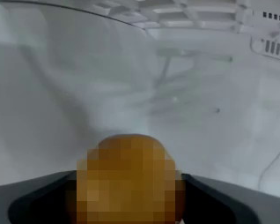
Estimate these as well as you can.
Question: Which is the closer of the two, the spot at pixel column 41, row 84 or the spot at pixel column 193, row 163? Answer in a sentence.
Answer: Comparing the spot at pixel column 41, row 84 and the spot at pixel column 193, row 163, the smaller distance from the camera belongs to the spot at pixel column 41, row 84.

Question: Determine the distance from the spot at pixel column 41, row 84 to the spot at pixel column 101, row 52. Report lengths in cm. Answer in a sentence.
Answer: The Euclidean distance from the spot at pixel column 41, row 84 to the spot at pixel column 101, row 52 measures 6.0 centimeters.

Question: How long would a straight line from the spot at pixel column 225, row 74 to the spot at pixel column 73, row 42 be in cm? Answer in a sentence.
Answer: Measured in 3D, the distance from the spot at pixel column 225, row 74 to the spot at pixel column 73, row 42 is 15.6 centimeters.

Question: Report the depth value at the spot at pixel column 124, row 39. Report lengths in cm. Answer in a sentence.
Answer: The camera is separated from the spot at pixel column 124, row 39 by 13.0 centimeters.

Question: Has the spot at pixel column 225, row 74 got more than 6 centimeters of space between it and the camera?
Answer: yes

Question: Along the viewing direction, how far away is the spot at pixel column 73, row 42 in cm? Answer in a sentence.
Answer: From where the picture was taken, the spot at pixel column 73, row 42 is about 9.0 centimeters away.

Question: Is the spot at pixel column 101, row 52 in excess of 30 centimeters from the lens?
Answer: no

